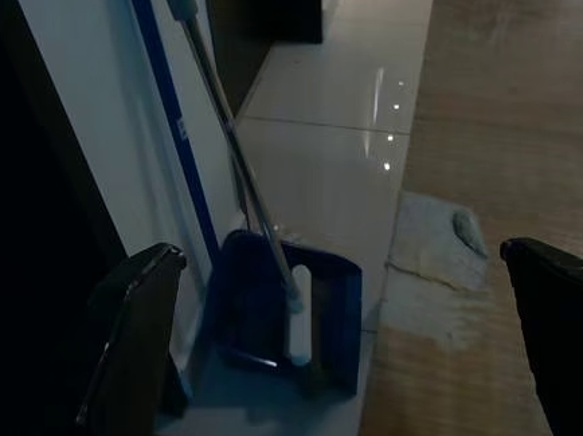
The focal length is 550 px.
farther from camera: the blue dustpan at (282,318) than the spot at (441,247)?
Yes.
